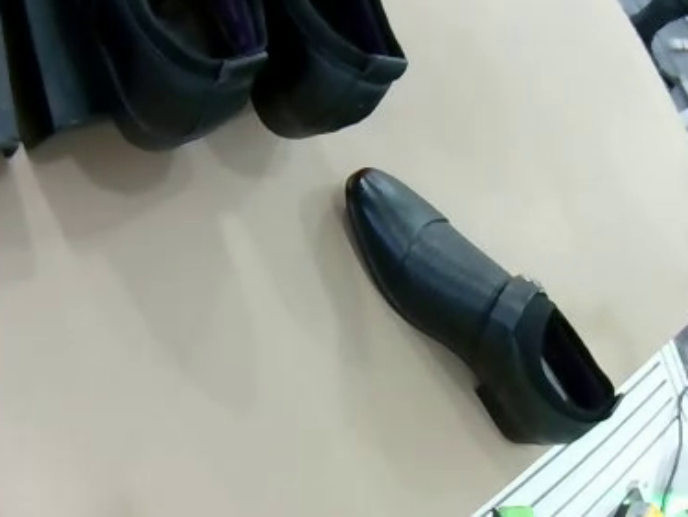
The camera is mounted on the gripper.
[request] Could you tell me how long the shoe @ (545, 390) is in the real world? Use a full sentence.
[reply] The longest side of the shoe @ (545, 390) is approximately 26.1 centimeters.
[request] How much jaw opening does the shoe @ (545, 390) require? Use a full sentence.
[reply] To fit around the shoe @ (545, 390), the fingers should spread 7.5 centimeters.
